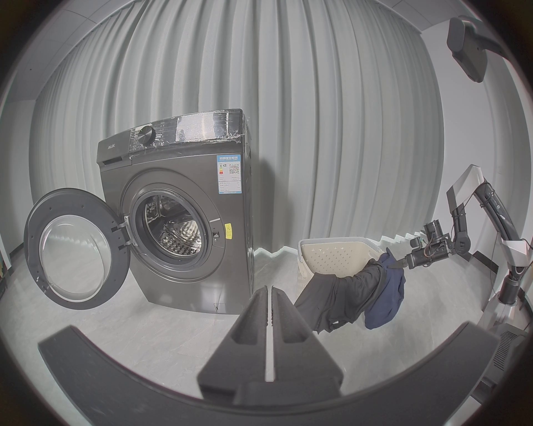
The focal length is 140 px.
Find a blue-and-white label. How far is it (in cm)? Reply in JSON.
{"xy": [228, 164], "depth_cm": 38.3}
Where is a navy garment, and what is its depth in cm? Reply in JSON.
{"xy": [386, 306], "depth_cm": 41.4}
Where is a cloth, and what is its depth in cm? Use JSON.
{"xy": [330, 302], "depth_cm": 41.0}
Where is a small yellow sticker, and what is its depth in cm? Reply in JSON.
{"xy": [228, 225], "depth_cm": 44.6}
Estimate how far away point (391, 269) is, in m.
0.41
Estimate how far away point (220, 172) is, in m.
0.39
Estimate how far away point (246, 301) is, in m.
0.57
